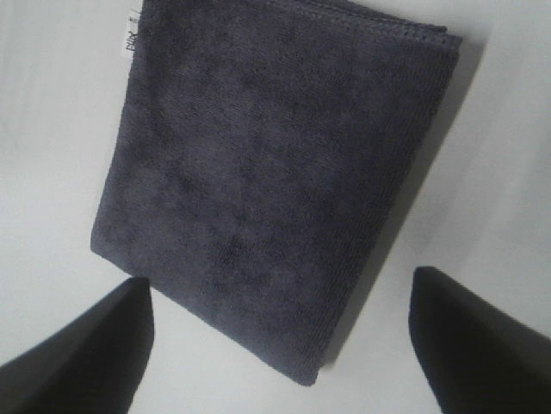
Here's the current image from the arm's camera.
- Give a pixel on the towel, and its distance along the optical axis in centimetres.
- (x=268, y=181), 19 cm
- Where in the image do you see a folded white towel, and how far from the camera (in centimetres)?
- I can't spot any folded white towel.
